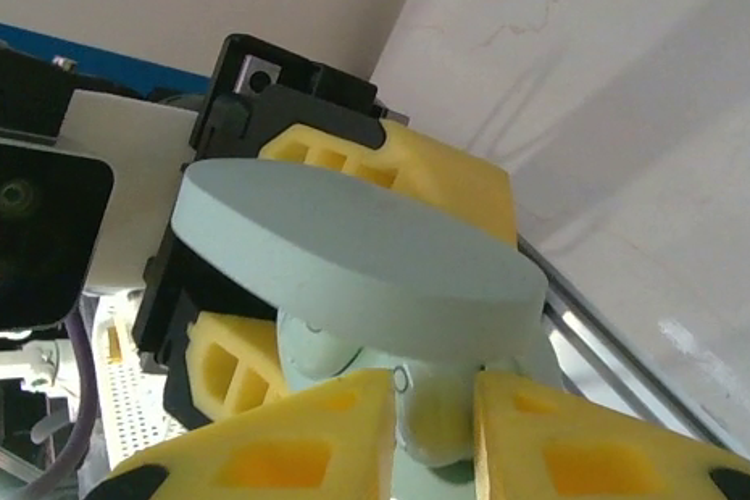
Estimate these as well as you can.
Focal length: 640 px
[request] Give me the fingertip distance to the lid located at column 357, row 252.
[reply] 1.2 in away.
